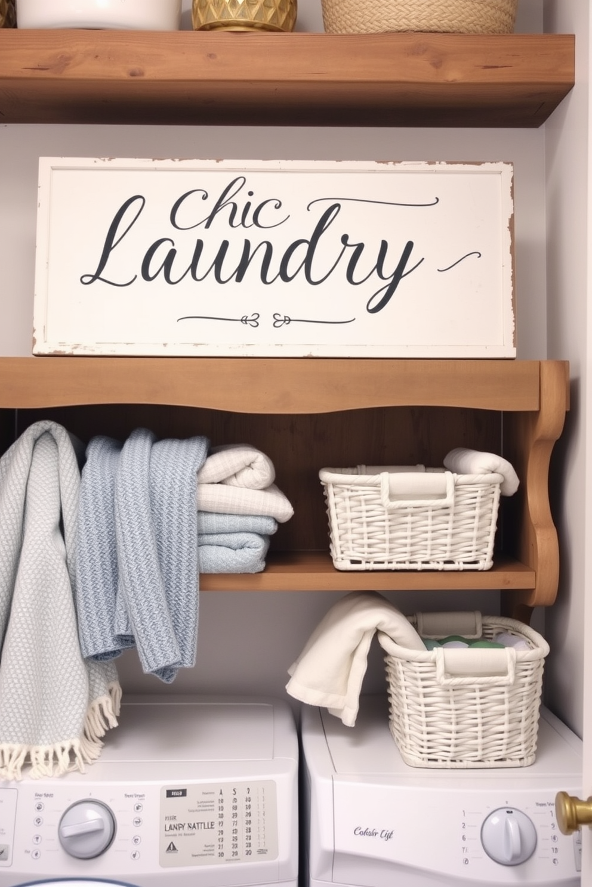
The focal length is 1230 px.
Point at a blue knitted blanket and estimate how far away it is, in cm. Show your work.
Pixel: (140, 551)
Edges: (140, 428), (144, 670)
Size in pixels = sqrt((144 - 140)**2 + (670 - 428)**2) = 242 px
Physical size ~ 39.9 cm
Depth = focal length * physical size / size in pixels = 1230 * 39.9 / 242 = 202.8 cm
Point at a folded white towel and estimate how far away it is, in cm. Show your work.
Pixel: (346, 652)
Edges: (305, 701), (387, 601)
Size in pixels = sqrt((387 - 305)**2 + (701 - 601)**2) = 129 px
Physical size ~ 21.9 cm
Depth = focal length * physical size / size in pixels = 1230 * 21.9 / 129 = 208.8 cm
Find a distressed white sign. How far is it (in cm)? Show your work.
Pixel: (274, 260)
Edges: (36, 256), (512, 260)
Size in pixels = sqrt((512 - 36)**2 + (260 - 256)**2) = 476 px
Physical size ~ 83.1 cm
Depth = focal length * physical size / size in pixels = 1230 * 83.1 / 476 = 214.7 cm
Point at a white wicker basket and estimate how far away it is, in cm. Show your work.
Pixel: (411, 519)
Edges: (327, 514), (496, 523)
Size in pixels = sqrt((496 - 327)**2 + (523 - 514)**2) = 169 px
Physical size ~ 28.4 cm
Depth = focal length * physical size / size in pixels = 1230 * 28.4 / 169 = 206.7 cm
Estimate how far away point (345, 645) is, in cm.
205.7
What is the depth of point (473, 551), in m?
2.083
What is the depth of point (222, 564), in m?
2.049
